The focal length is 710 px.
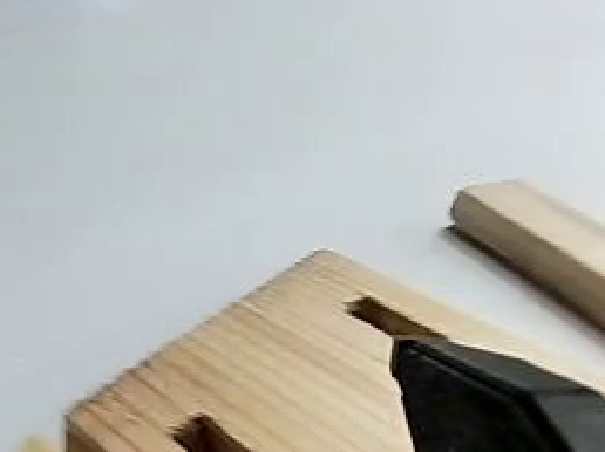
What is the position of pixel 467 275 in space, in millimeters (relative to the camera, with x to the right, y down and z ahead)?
(67, 22, 321)

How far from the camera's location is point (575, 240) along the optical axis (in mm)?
306

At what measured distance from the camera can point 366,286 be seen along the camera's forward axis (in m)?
0.259

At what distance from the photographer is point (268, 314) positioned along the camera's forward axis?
24.5 cm

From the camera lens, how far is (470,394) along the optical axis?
0.081 metres

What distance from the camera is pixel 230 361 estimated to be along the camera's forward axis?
0.224 m

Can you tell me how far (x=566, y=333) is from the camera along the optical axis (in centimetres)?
29.3

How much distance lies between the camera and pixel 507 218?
32.1 centimetres

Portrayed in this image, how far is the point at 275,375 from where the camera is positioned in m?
0.221

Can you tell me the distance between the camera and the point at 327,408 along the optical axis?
212mm
